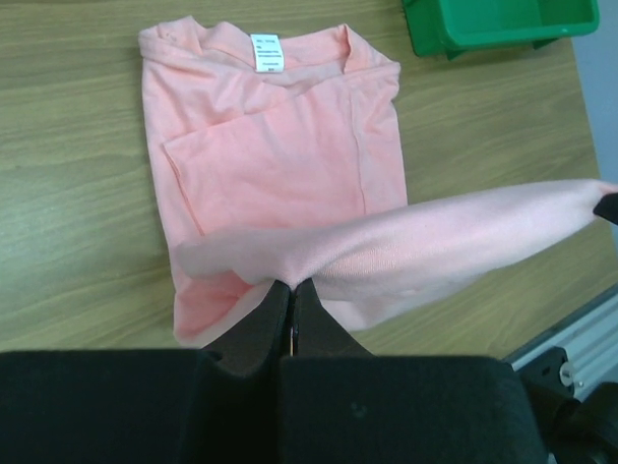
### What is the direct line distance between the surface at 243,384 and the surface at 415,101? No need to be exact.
42 cm

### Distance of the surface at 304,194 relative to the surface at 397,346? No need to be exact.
18 cm

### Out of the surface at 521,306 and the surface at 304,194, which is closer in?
The surface at 304,194

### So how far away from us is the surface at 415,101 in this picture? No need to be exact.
42 cm

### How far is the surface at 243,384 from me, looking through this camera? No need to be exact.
4 cm

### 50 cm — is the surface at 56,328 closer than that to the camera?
Yes

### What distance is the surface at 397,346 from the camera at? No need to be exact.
40 cm

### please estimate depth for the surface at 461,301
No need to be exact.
44 cm

